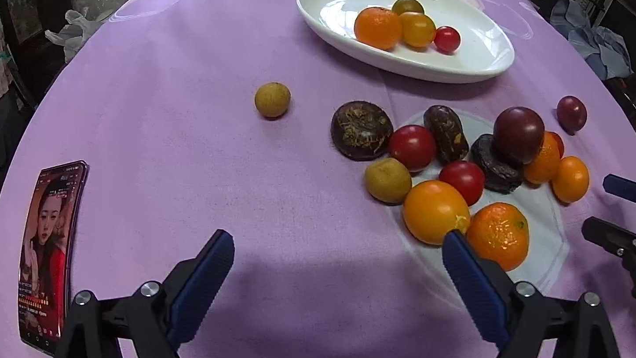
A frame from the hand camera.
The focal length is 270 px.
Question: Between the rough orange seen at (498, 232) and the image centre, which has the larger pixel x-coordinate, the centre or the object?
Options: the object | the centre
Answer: the object

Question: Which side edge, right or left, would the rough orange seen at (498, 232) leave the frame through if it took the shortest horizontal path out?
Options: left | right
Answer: right

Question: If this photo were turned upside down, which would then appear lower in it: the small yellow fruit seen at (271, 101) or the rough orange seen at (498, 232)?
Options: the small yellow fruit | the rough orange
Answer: the small yellow fruit

